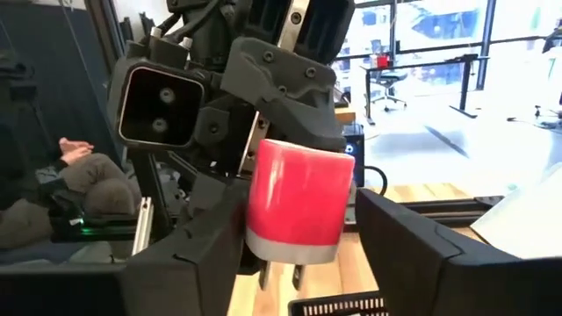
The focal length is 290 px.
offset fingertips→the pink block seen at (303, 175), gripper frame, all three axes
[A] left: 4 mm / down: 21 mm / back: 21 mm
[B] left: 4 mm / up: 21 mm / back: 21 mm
[B] left: 4 mm / up: 21 mm / back: 21 mm
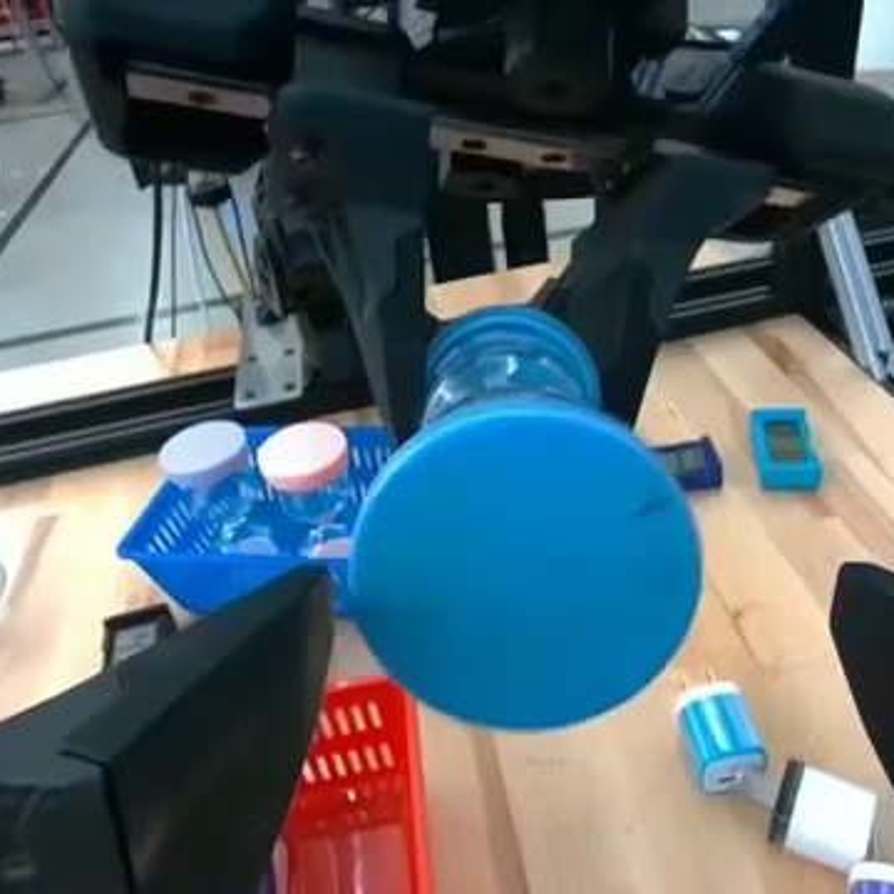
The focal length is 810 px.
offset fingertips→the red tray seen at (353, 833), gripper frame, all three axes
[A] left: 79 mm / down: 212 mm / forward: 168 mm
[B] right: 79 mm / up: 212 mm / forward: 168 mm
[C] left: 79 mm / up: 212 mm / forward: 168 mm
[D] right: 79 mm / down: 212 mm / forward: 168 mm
[A] left: 79 mm / down: 212 mm / forward: 168 mm
